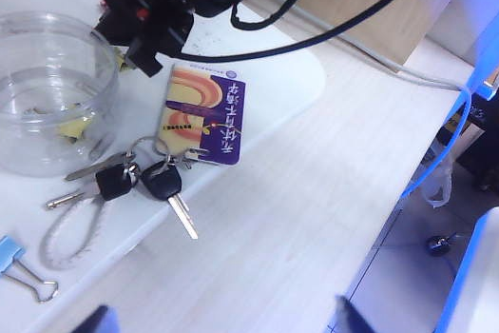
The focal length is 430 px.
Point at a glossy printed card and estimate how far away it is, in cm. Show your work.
Location: (202, 115)
Edge pixels: (165, 107), (242, 119)
Size in the image = √((242 - 165)² + (119 - 107)²) = 78 px
Real size ≈ 6.8 cm
Distance = focal length × real size / size in the image = 430 × 6.8 / 78 = 37.5 cm
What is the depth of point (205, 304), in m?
0.346
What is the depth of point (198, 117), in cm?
37.4
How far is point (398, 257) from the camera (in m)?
1.290
